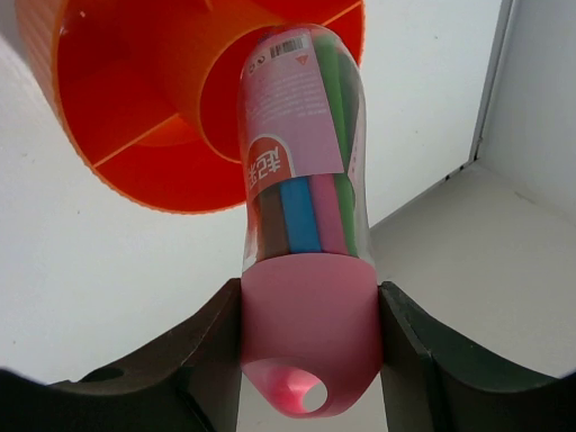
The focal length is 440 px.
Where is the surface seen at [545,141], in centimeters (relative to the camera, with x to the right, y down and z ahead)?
(33.8, -9.9, 55.7)

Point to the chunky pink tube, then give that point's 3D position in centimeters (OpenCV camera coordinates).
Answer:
(302,173), at (0.4, -1.2, 13.1)

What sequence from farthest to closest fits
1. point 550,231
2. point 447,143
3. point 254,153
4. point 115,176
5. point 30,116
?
1. point 550,231
2. point 447,143
3. point 30,116
4. point 115,176
5. point 254,153

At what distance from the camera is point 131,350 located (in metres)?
0.417

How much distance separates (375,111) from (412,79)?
50mm

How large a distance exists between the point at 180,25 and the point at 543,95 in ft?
1.630

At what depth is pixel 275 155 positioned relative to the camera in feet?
0.451

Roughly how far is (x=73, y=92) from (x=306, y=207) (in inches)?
5.94

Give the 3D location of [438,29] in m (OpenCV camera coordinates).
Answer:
(0.139, -0.172, 0.401)

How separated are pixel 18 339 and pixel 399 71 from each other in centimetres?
38.2

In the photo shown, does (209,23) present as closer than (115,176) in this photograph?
Yes

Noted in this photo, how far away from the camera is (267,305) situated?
118 millimetres

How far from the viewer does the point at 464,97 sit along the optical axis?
1.623 feet

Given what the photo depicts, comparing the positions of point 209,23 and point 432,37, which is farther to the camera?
point 432,37

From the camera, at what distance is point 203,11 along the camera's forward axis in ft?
0.607

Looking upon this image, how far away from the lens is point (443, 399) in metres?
0.068

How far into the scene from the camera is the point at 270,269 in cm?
12.1

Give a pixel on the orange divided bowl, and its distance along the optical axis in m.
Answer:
(109, 95), 0.215 m

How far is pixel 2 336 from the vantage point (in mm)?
326
